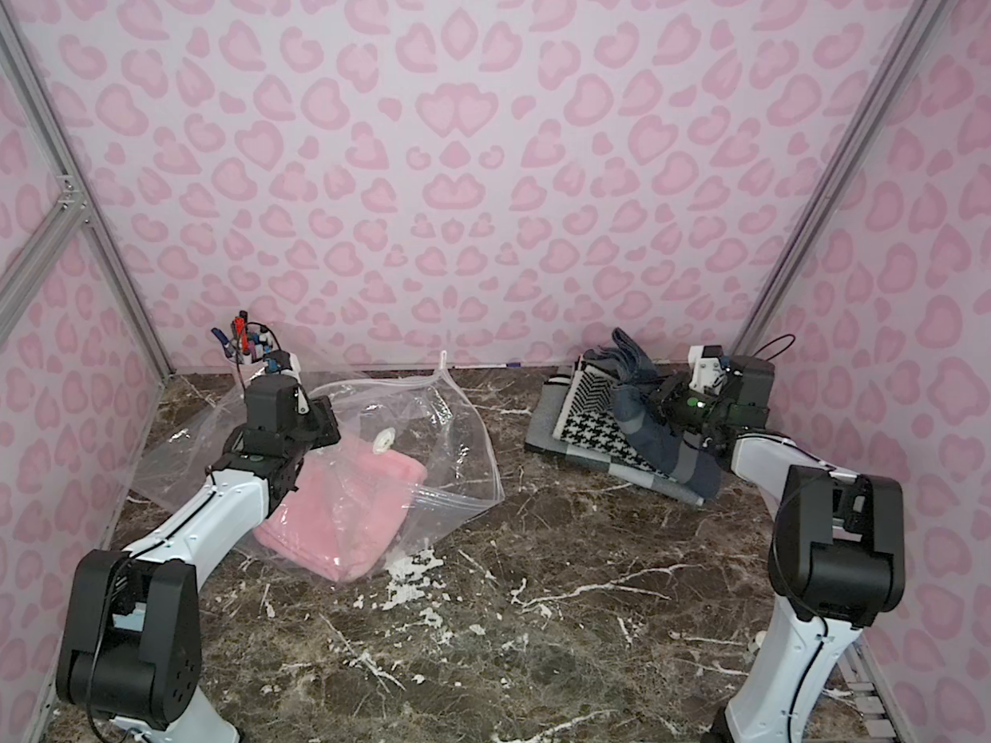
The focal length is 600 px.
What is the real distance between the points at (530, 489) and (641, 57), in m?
0.67
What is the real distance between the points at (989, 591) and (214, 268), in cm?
122.8
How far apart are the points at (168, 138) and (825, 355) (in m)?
1.12
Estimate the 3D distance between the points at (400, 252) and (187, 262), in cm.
38.7
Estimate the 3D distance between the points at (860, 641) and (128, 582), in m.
1.03
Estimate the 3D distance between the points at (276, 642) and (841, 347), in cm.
101.0
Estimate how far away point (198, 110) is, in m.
0.89
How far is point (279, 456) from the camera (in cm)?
71.3
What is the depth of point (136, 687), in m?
0.46
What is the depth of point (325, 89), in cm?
87.1
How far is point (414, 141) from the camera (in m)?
0.93
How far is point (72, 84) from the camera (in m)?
0.85
